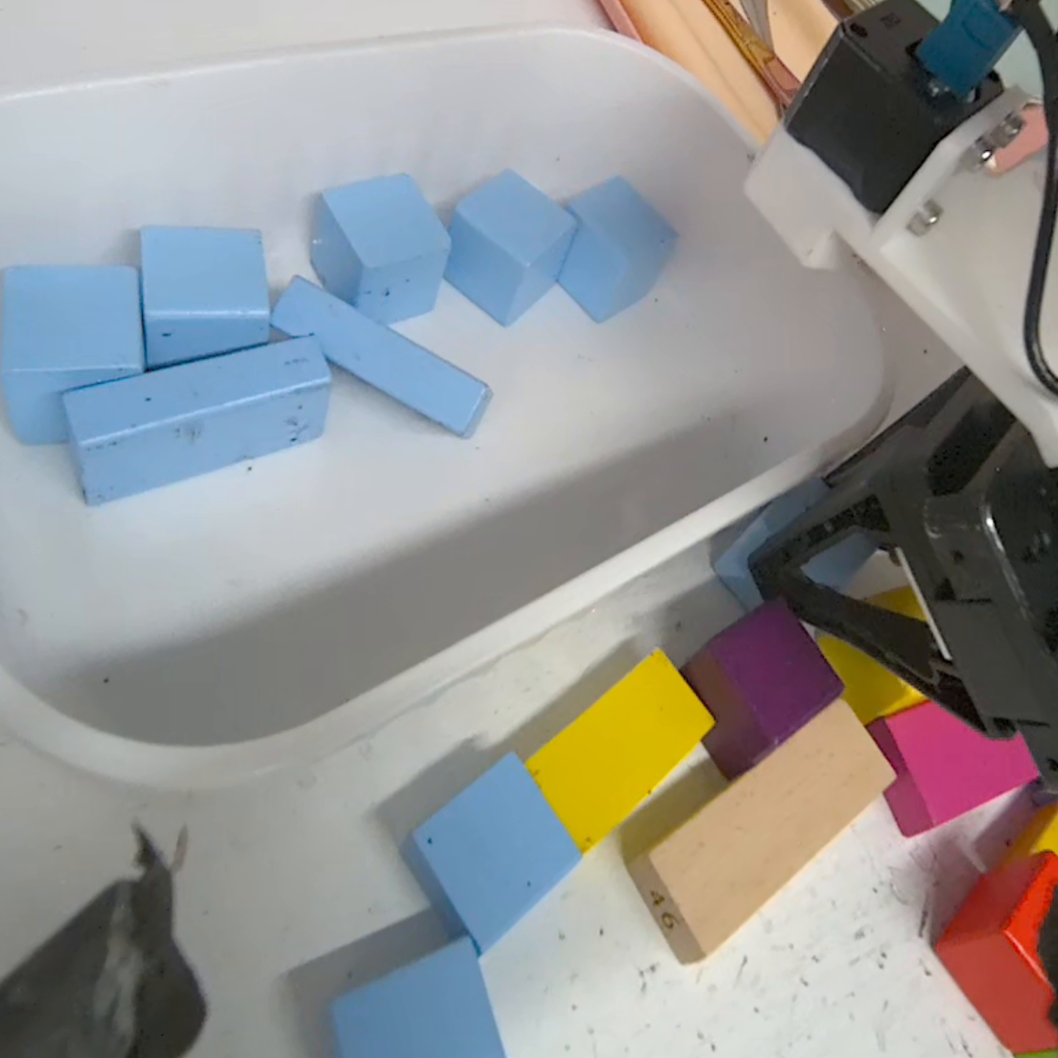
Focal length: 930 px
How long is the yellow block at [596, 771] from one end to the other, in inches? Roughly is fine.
2
